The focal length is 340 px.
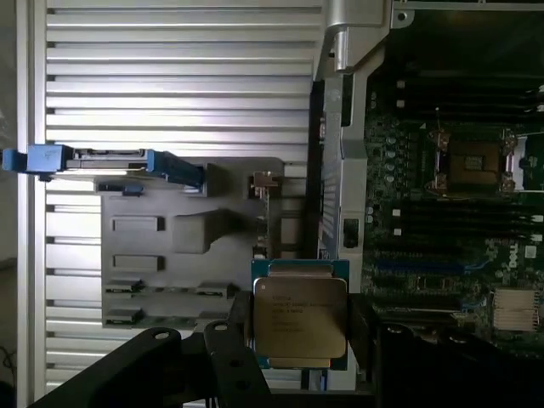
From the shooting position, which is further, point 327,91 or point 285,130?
point 285,130

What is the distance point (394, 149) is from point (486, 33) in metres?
0.136

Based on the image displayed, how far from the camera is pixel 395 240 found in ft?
1.217

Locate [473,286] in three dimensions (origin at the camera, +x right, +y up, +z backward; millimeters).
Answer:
(225, -88, -368)

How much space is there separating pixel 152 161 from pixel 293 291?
0.488 ft

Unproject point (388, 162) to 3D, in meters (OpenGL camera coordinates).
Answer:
(0.129, 0.050, -0.370)

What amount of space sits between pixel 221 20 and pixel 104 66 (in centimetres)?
15.2

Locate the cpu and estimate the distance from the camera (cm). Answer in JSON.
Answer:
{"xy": [299, 314], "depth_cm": 13.7}

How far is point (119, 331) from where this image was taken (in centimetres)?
41.1

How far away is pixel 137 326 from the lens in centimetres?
38.5

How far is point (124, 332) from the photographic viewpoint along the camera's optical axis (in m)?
0.410

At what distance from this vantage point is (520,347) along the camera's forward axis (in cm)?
36.4

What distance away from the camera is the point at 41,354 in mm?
419

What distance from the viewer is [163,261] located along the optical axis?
1.308ft

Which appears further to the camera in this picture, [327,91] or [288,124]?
[288,124]

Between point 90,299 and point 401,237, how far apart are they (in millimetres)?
381

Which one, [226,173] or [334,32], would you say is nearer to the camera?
[334,32]

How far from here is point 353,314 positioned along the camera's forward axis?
13.2cm
